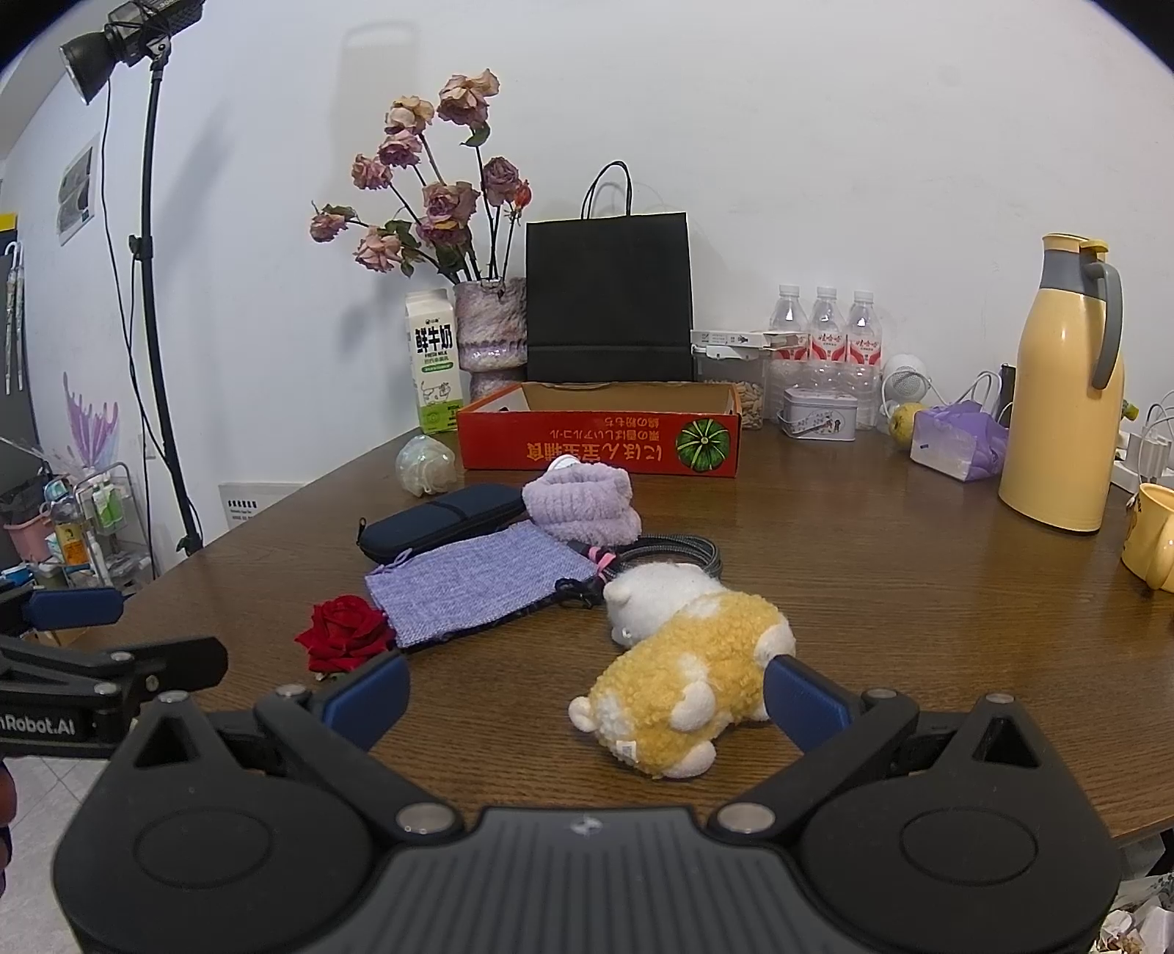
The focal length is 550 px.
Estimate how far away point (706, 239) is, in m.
0.78
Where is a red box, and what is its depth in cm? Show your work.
Pixel: (642, 428)
Opposite edges: (457, 421), (739, 430)
Size in pixels = √((739 - 457)² + (430 - 421)²) = 282 px
True size ≈ 32.2 cm
Distance from the camera = focal length × true size / size in pixels = 550 × 32.2 / 282 = 62.8 cm
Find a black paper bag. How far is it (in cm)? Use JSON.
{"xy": [609, 289], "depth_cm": 75.1}
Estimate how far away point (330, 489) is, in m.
0.62
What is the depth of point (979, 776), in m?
0.05
